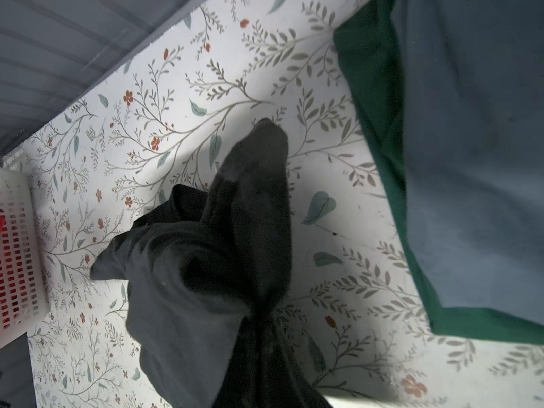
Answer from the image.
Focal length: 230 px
Along the viewing direction, how far away is the spot at (157, 53)?
Approximately 249 mm.
From the camera, how far is the spot at (383, 185)?
Approximately 159 mm.
What's the length of the vector from the spot at (157, 53) to the spot at (71, 19)?
Approximately 95 mm.
Less than 90 mm from the camera: is that where the spot at (434, 284) is? Write 1 for yes and 0 for no.
0
How far from the camera would you say the spot at (508, 380) is?
Approximately 145 mm.
I need the depth offset of the spot at (10, 288) relative to the spot at (71, 19), please.
Approximately 140 mm.
